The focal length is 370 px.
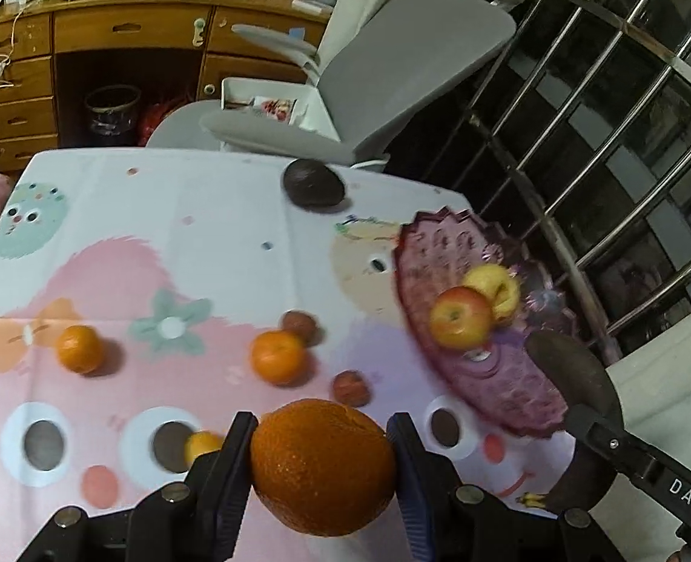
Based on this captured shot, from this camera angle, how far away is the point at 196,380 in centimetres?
27.8

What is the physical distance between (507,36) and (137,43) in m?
0.969

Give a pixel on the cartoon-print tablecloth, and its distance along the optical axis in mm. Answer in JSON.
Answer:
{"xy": [125, 282], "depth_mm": 304}

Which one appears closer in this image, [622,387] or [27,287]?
[27,287]

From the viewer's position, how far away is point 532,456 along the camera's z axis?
0.352 m

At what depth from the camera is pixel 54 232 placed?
30.2 cm

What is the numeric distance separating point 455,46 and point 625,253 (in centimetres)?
41.9

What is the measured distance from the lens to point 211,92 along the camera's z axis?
101.7cm

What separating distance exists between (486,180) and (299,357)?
0.621 meters

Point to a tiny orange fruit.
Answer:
(202, 445)

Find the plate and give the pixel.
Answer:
(496, 398)

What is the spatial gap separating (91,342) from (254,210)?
0.779 ft

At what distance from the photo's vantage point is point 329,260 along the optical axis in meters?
0.408

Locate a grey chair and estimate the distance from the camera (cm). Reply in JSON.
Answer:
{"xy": [380, 76], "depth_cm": 66.5}

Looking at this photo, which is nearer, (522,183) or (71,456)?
(71,456)

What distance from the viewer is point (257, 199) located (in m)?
0.426

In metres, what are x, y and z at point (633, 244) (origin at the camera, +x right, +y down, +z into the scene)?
(0.436, -0.073, 0.441)

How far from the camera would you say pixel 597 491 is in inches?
6.34

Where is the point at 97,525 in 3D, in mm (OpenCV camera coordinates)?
(-54, 52, 55)

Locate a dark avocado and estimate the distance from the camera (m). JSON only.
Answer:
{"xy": [314, 183], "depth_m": 0.414}

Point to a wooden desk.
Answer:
(34, 70)

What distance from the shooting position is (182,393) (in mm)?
268

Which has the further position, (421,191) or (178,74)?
(178,74)
